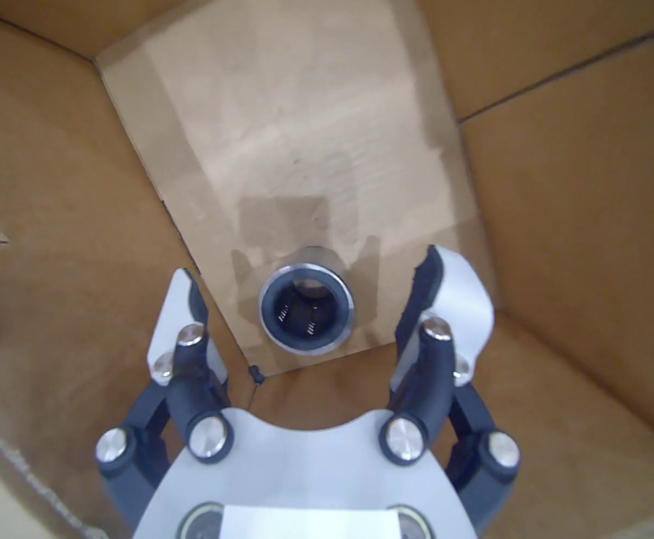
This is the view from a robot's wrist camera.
Estimate how far from the lens the spot at (402,58) is.

15.7 cm.

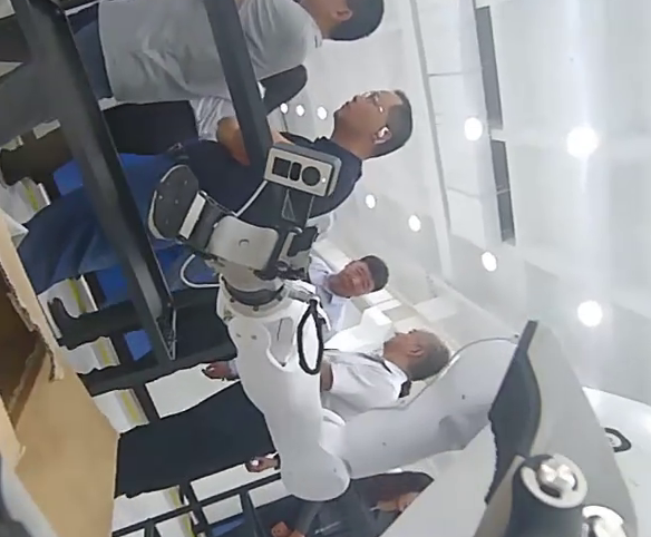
Estimate how far from the lens the spot at (524,437) is.

9.9 cm.

